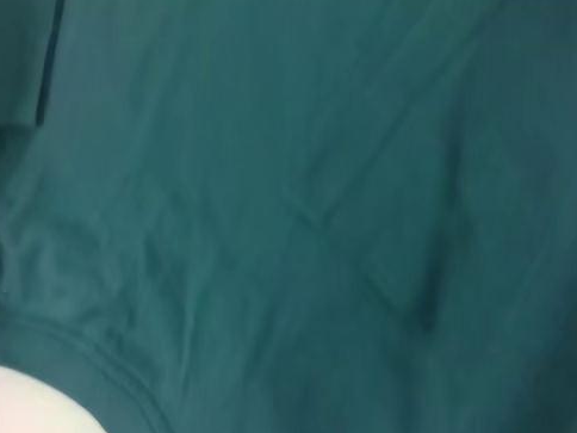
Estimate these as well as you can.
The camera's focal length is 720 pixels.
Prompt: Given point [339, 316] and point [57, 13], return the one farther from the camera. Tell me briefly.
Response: Point [57, 13].

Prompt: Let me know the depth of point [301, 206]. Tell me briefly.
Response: 26.8 centimetres or so.

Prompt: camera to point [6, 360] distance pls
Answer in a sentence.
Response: The camera is 35.7 centimetres from point [6, 360].

